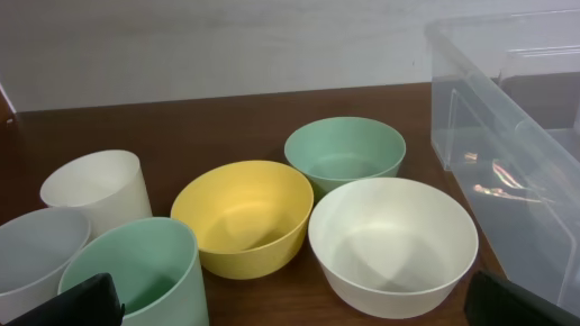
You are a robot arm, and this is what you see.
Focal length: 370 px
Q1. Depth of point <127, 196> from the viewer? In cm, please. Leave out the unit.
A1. 28.4

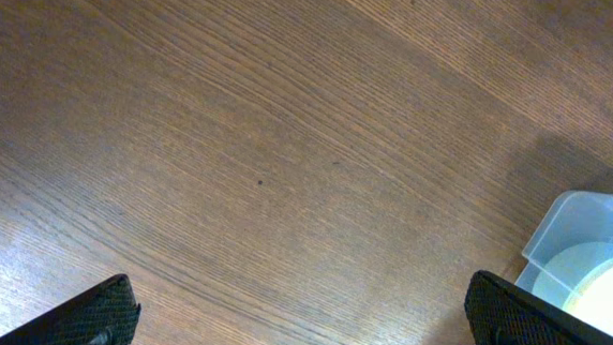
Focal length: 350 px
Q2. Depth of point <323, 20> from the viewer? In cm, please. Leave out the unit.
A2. 26.7

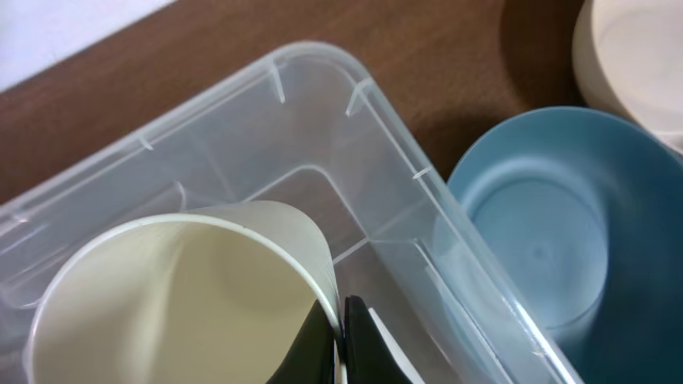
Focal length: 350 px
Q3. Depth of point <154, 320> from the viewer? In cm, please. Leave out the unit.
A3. 12.3

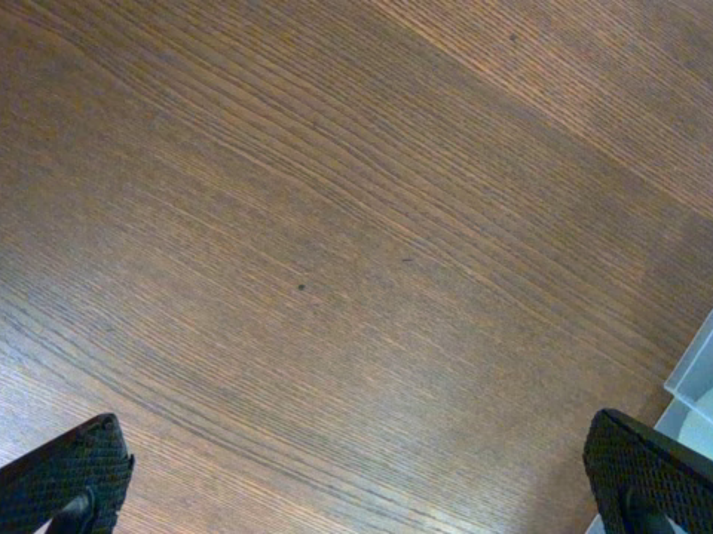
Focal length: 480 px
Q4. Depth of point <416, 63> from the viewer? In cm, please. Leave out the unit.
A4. 26.9

